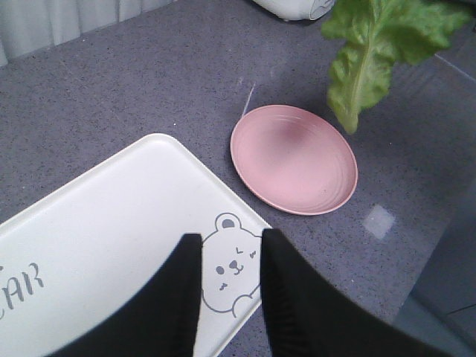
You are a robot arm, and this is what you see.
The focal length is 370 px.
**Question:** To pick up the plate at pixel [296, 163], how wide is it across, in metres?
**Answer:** 0.195

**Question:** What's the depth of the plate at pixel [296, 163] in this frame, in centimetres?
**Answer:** 55.3

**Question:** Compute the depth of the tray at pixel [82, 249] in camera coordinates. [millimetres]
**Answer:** 415

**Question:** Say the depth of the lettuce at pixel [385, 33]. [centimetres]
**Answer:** 38.0

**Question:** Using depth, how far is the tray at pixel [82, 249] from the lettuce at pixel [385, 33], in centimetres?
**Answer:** 40.1

